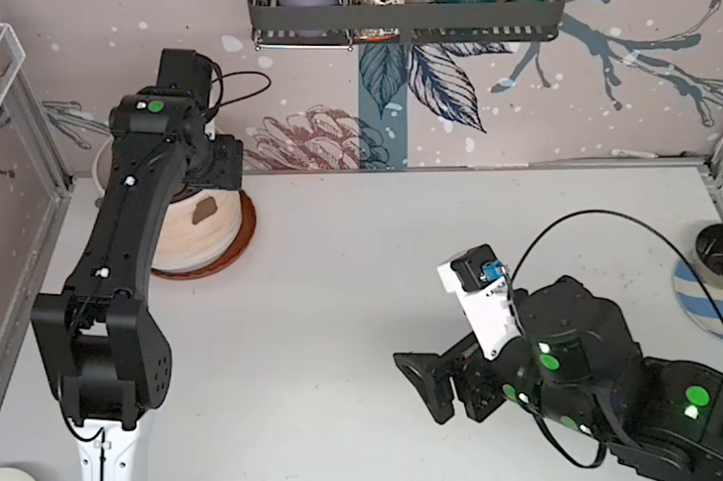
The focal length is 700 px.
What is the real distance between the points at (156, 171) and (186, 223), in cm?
33.6
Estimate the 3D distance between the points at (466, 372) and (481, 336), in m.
0.03
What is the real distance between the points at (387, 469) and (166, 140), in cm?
50.8
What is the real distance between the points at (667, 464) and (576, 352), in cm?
9.3
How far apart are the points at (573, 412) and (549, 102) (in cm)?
79.1
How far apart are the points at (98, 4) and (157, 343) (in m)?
0.64
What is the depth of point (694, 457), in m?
0.47
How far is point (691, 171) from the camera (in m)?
1.25
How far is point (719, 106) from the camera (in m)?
1.23
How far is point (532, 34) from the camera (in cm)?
90.9
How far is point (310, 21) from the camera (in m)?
0.89
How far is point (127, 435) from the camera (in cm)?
61.9
